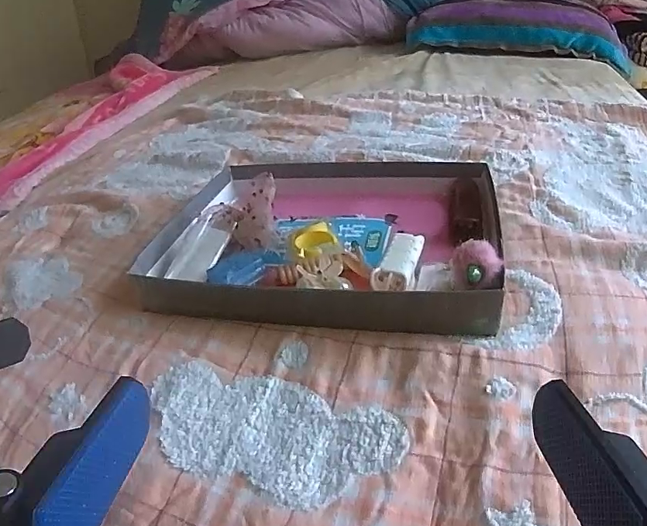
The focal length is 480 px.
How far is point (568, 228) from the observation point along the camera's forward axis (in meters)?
0.416

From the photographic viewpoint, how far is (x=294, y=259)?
39.1cm

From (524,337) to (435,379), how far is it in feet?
0.244

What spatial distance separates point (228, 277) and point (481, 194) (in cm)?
26.5

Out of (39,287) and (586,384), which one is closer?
(586,384)

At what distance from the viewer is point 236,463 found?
0.887 feet

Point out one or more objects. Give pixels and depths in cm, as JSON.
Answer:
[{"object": "pink fuzzy ball", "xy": [473, 263], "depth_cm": 32.3}, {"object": "shallow dark box", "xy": [322, 307], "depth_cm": 34.0}]

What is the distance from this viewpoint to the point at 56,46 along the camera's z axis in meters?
2.394

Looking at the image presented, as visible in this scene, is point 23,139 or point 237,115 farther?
point 23,139

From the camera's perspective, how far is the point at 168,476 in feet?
0.871

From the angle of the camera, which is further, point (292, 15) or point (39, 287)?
point (292, 15)

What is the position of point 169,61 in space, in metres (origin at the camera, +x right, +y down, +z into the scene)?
(-0.512, -0.657, 1.408)

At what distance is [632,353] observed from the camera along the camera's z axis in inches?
10.99

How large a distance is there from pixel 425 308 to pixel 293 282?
0.122 meters

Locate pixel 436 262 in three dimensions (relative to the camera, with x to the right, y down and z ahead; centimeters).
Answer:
(9.5, -0.1, 39.5)

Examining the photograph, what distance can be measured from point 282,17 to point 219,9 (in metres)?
0.198

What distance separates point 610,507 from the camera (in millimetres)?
69

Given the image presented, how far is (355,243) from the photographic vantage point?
0.435 meters
